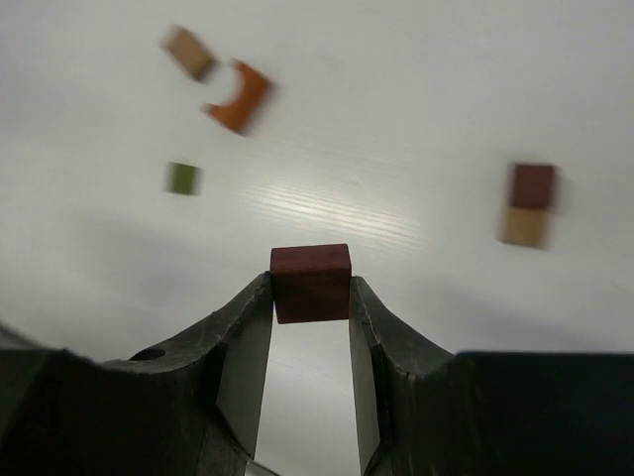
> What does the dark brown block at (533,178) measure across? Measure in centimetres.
2.9cm
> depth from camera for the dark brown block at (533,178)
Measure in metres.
Maybe 0.278m.
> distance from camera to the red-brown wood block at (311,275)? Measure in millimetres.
The red-brown wood block at (311,275) sits about 139mm away.
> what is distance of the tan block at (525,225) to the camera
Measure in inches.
Estimated at 11.3in.
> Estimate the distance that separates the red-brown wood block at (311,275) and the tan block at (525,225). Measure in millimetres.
Around 215mm, point to point.
